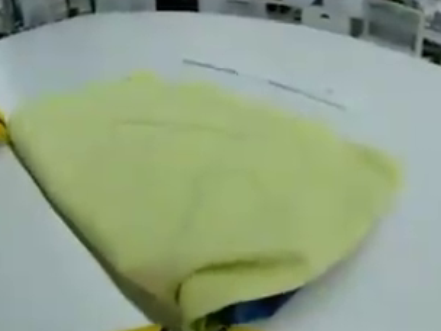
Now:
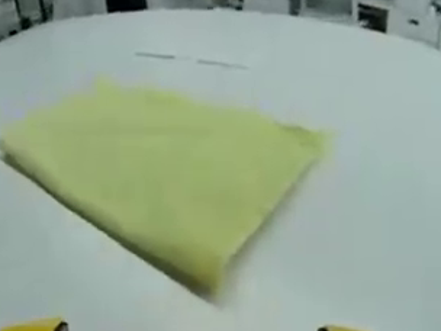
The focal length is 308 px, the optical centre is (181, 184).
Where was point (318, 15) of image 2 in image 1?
[382, 43]
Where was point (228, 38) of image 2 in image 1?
[304, 57]
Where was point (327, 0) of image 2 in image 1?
[391, 30]
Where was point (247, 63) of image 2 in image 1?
[340, 97]
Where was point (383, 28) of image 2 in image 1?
out of view
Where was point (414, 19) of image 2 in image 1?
out of view
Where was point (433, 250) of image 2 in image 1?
out of view
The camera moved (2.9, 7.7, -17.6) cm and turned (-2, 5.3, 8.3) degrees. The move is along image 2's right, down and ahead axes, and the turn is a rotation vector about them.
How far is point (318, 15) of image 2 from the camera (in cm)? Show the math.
Same point in image 1: (382, 43)
Lens distortion: too large to triangulate
Depth by eye ≈ 186.8 cm
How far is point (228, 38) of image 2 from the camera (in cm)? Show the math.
Same point in image 1: (304, 57)
Lens distortion: too large to triangulate
Depth by eye ≈ 69.0 cm
